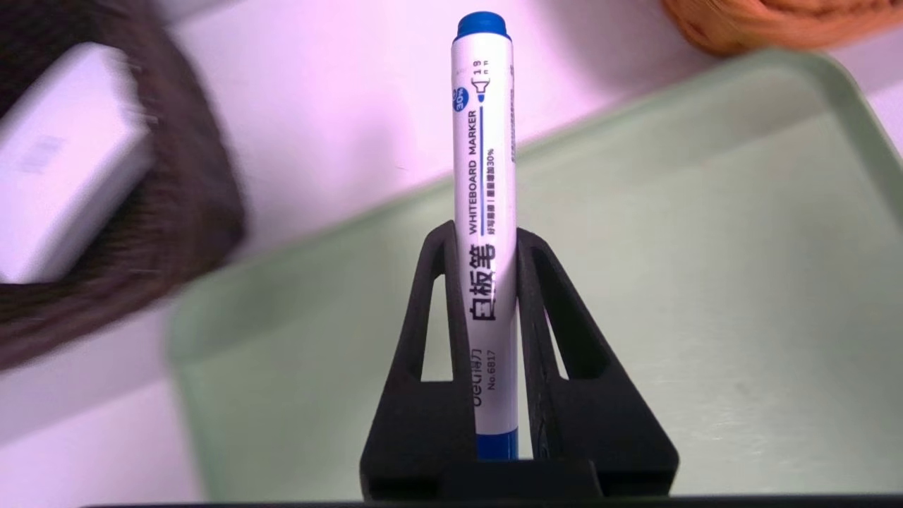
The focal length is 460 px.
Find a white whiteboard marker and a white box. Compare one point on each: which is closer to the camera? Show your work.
White whiteboard marker: pixel (483, 176), depth ≈ 11.4 cm
White box: pixel (64, 156), depth ≈ 22.1 cm
Depths: 11.4 < 22.1
Closer to the camera: white whiteboard marker
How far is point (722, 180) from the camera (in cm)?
23.6
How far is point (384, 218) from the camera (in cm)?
25.6
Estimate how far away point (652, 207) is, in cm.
23.9
